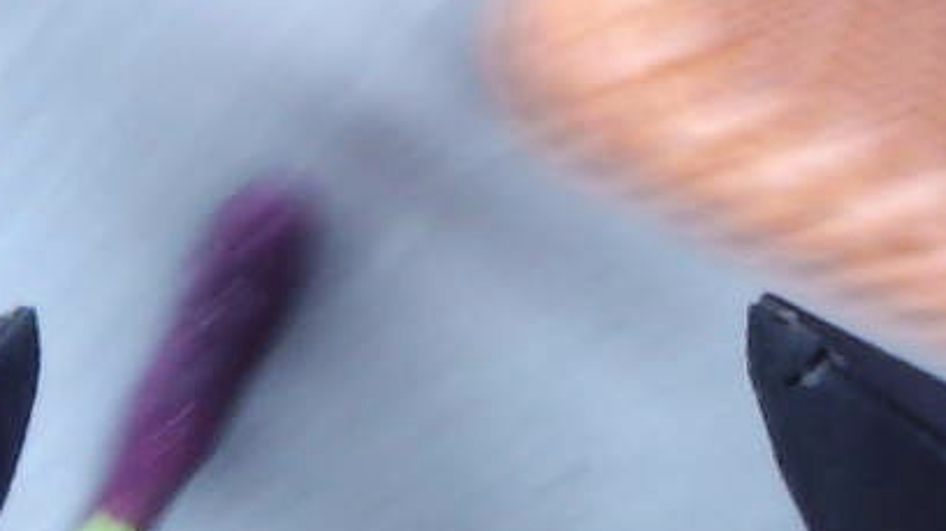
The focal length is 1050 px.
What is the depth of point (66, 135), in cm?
48.6
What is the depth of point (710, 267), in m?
0.379
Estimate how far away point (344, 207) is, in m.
0.430
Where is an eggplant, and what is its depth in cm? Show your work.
Location: (202, 376)
Opposite edges: (141, 378), (230, 418)
Apparent size = √((230 - 141)² + (418 - 378)²) = 98 px
Real size ≈ 3.8 cm
Distance = focal length × real size / apparent size = 1050 × 3.8 / 98 = 40.7 cm
